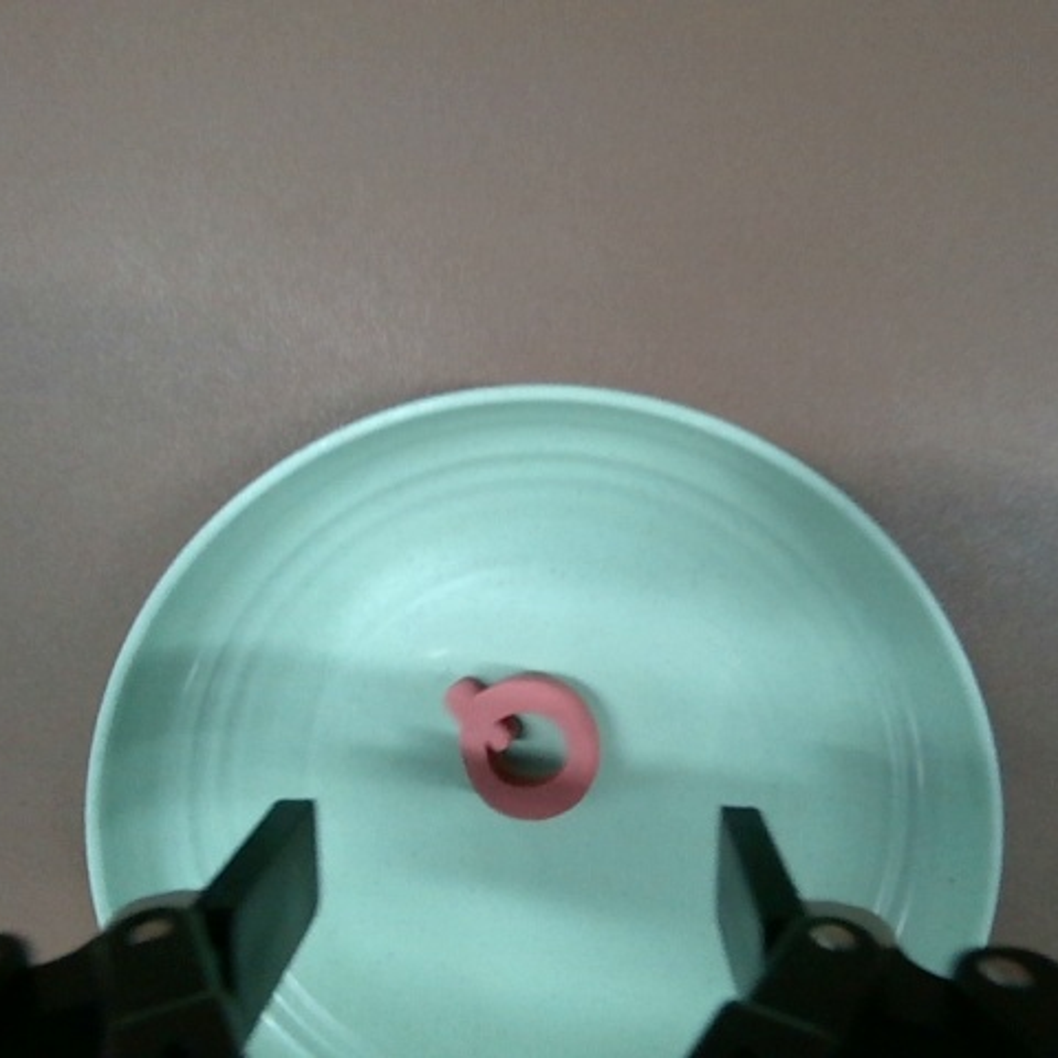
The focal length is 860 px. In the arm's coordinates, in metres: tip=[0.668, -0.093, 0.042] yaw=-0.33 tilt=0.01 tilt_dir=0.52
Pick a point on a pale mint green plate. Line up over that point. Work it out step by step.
Pale mint green plate: at (624, 545)
Where the gripper would land: (526, 793)
Offset right in the picture ~ 0.024 m
Offset up in the picture ~ 0.057 m
Picture right, in the arm's axes = (cos(yaw), sin(yaw)) = (cos(-0.33), sin(-0.33)) = (0.946, -0.324)
Picture up, in the arm's axes = (-sin(yaw), cos(yaw)) = (0.324, 0.946)
Move = offset right * picture right + offset up * picture up = 0.024 * (0.946, -0.324) + 0.057 * (0.324, 0.946) = (0.041, 0.046) m
New position = tip + move = (0.668, -0.093) + (0.041, 0.046) = (0.709, -0.047) m
Distance to move = sqrt(0.041**2 + 0.046**2) = 0.062 m
Lined up to begin with (within 0.02 m)? 0.062 >= 0.02, so no
